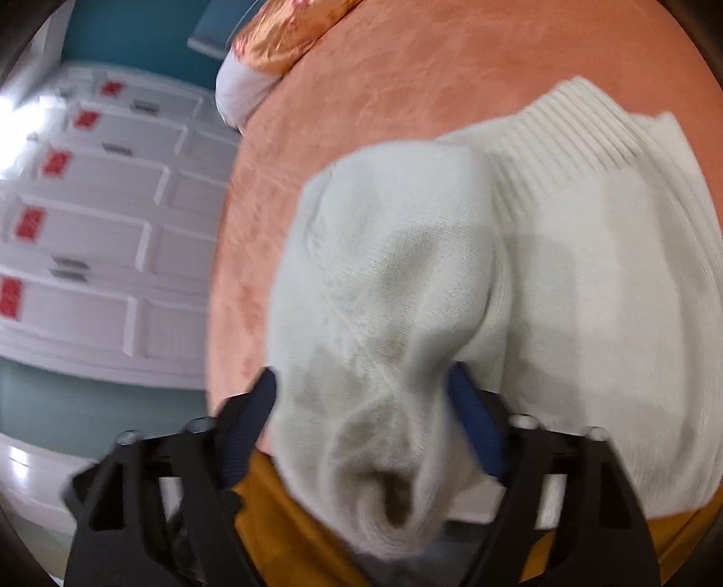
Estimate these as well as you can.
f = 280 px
| the spot at (219,314) observed depth | 63.2 centimetres |
| the spot at (219,314) to the spot at (175,302) dist | 73.5 centimetres |
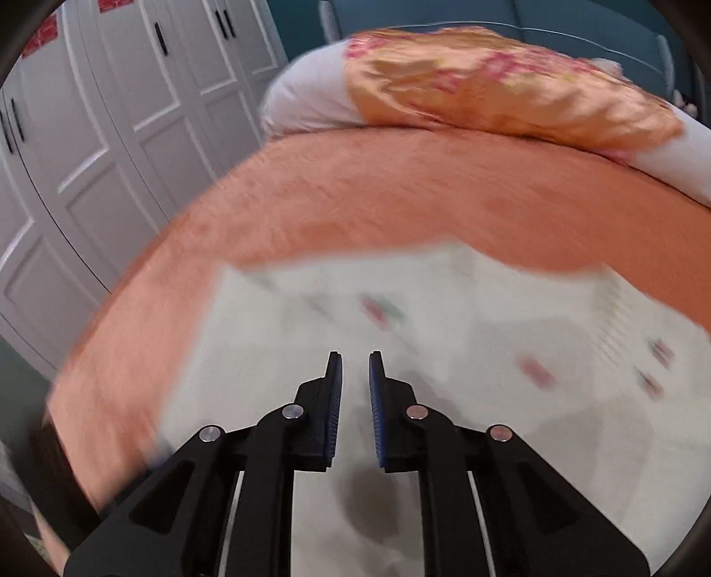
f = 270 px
| the spot at (288,132) observed depth | 67.7 centimetres |
| the spot at (382,274) to the spot at (539,433) dist | 16.7 centimetres |
